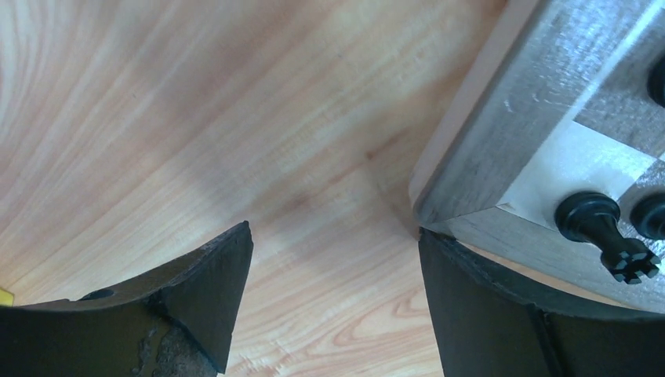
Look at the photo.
Q: Which sits further from the lens, the spot at (382, 228) or the spot at (301, 106)?
A: The spot at (382, 228).
Q: How far is it from the spot at (301, 106) over to the spot at (579, 279), in millimetres?
A: Approx. 146 mm.
Q: What's the depth of the spot at (579, 279) in this frame, in millimetres?
A: Approx. 153 mm.
